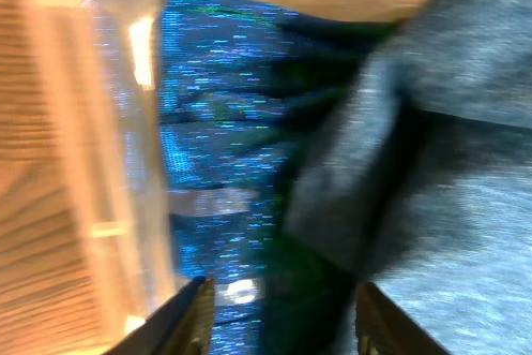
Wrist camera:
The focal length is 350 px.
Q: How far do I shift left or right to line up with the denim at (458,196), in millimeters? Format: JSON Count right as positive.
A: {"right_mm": 49}
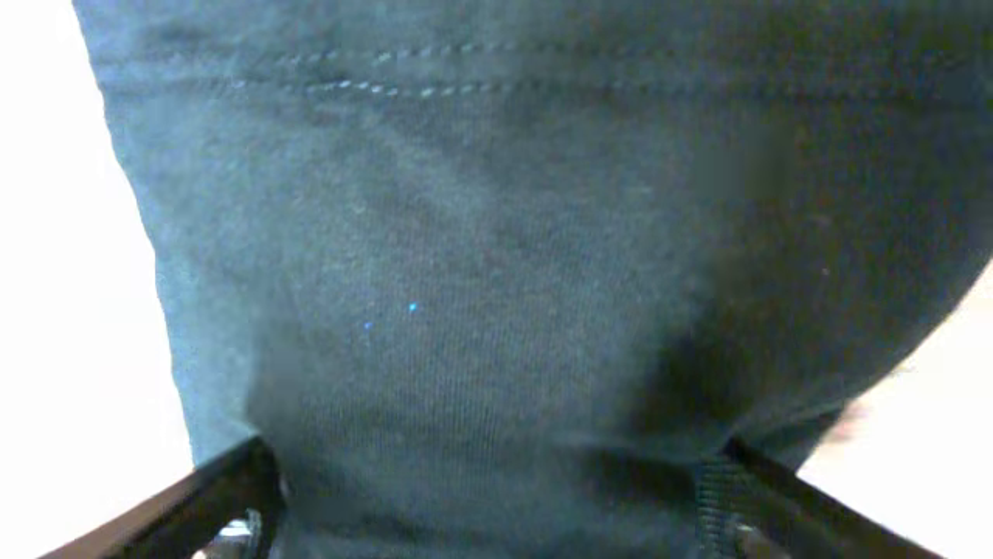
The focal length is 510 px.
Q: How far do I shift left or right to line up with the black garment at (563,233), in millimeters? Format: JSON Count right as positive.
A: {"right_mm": 11}
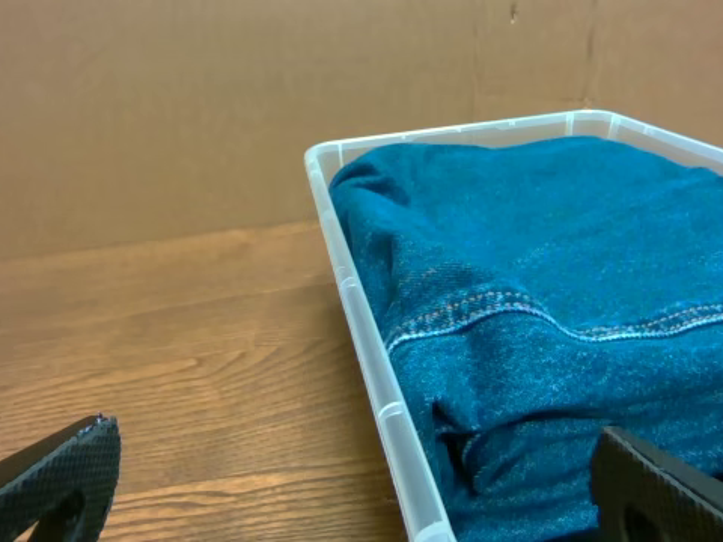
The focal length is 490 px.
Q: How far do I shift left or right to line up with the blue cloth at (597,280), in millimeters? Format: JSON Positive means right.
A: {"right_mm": 113}
